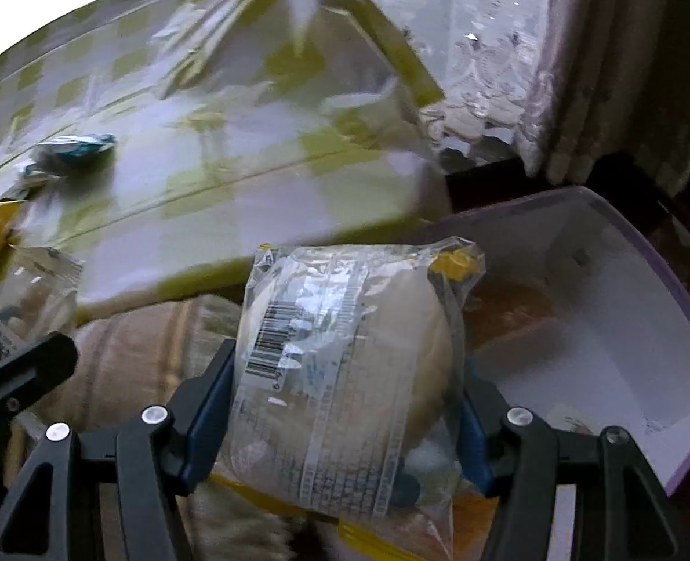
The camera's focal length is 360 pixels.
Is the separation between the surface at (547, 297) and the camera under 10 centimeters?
no

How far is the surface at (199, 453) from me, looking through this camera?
~7.2 centimeters

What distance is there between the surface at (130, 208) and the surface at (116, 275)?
~6.6 centimeters

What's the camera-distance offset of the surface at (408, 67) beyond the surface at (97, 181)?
~18.2 centimeters

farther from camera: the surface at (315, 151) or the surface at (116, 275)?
the surface at (315, 151)

